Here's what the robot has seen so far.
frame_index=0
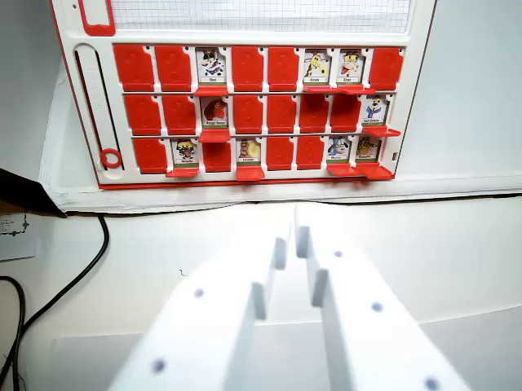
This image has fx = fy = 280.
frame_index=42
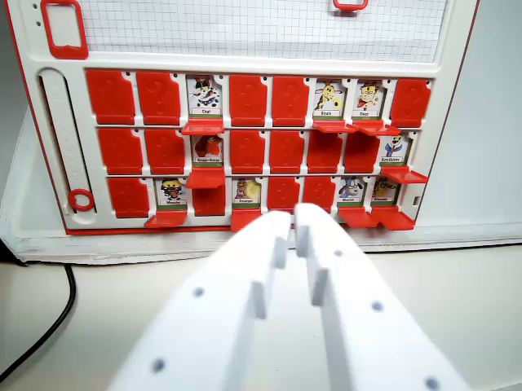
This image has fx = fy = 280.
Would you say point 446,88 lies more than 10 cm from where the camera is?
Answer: yes
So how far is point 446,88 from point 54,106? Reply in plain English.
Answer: The direct distance between point 446,88 and point 54,106 works out to 29.1 cm.
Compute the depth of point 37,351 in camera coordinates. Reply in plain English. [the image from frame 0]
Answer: Looking through the camera, point 37,351 is about 23.4 cm away.
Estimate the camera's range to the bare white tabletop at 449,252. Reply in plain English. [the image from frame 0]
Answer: The distance between the lens and the bare white tabletop at 449,252 is 30.4 cm.
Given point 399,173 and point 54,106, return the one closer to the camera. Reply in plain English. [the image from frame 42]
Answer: Comparing point 399,173 and point 54,106, the smaller distance from the camera belongs to point 54,106.
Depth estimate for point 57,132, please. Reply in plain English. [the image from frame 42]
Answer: Along the camera's viewing axis, point 57,132 is 20.8 cm out.
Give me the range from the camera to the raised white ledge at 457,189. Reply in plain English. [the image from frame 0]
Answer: The distance from the camera to the raised white ledge at 457,189 is 33.0 cm.
